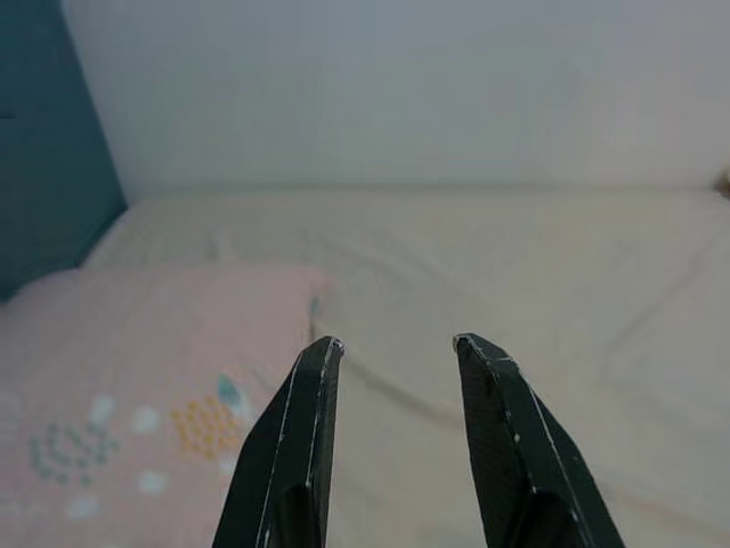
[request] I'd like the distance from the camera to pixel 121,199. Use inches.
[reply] Around 35.0 inches.
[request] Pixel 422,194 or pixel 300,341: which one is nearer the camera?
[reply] Pixel 300,341, I think.
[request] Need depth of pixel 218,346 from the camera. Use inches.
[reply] That's 17.9 inches.
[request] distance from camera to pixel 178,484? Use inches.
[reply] It's 13.2 inches away.
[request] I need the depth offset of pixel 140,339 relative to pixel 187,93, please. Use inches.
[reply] I'd say -14.9 inches.
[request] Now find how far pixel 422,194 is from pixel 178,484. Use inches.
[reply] Close to 28.0 inches.
